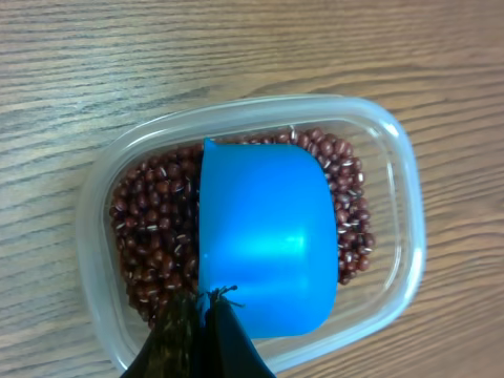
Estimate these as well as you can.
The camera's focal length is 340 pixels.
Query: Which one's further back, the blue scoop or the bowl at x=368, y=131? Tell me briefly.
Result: That would be the bowl.
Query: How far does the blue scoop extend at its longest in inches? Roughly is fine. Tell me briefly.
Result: 3 inches end to end.
